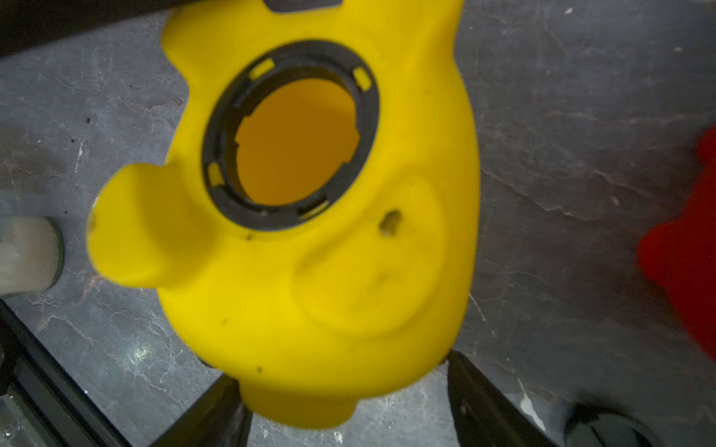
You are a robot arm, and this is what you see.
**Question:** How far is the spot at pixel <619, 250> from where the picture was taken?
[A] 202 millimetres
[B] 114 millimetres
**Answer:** B

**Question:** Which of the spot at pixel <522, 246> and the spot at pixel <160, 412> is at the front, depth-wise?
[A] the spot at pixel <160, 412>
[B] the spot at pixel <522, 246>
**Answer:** B

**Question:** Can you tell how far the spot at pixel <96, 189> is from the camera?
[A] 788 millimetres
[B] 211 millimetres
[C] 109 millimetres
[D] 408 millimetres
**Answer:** B

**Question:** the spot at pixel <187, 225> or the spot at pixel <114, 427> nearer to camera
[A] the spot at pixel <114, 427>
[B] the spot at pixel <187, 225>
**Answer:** B

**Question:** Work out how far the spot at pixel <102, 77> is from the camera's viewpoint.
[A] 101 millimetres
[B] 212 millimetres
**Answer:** B

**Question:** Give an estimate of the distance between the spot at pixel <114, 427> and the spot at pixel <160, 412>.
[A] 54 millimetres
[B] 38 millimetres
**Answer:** A

